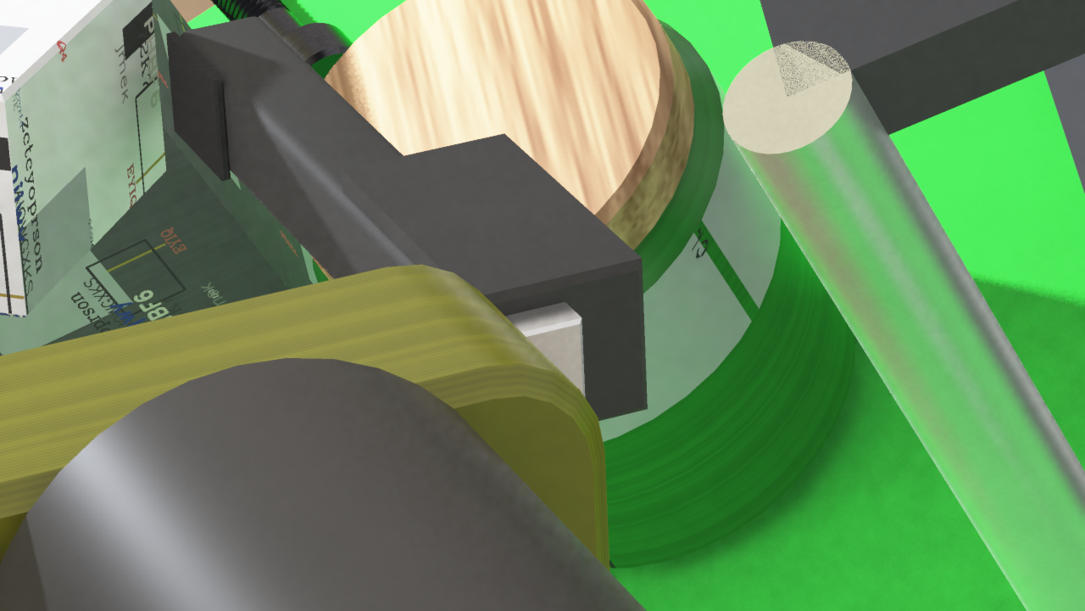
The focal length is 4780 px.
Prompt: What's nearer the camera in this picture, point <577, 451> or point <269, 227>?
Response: point <577, 451>

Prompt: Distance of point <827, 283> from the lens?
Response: 636 mm

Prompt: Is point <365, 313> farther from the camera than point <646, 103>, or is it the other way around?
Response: point <646, 103>

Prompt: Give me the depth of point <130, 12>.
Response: 669 mm

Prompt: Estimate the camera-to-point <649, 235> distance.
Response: 914 mm

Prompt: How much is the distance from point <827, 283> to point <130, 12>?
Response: 108 mm

